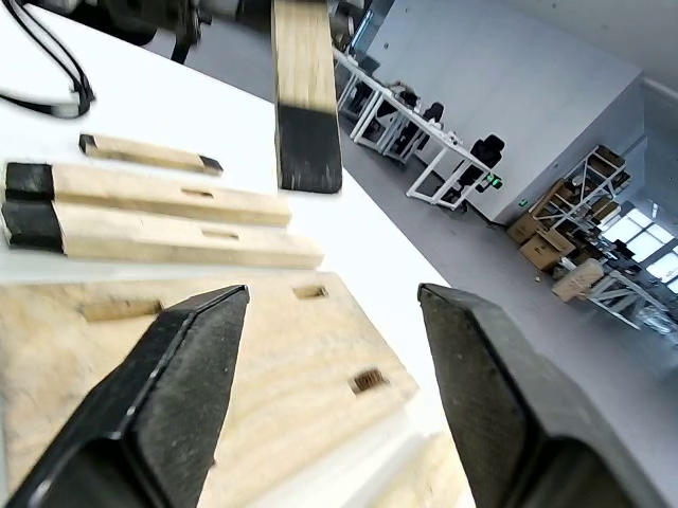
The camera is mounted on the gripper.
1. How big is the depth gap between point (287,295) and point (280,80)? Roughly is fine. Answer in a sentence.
The additional distance from the camera to point (287,295), beyond point (280,80), is 12 centimeters.
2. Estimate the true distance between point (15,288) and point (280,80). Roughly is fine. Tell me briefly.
The distance of point (15,288) from point (280,80) is about 16 centimeters.
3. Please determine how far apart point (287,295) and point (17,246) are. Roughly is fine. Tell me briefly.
As the crow flies, point (287,295) to point (17,246) is 18 centimeters.
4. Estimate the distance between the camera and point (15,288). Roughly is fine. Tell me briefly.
The camera depth at point (15,288) is 16 centimeters.
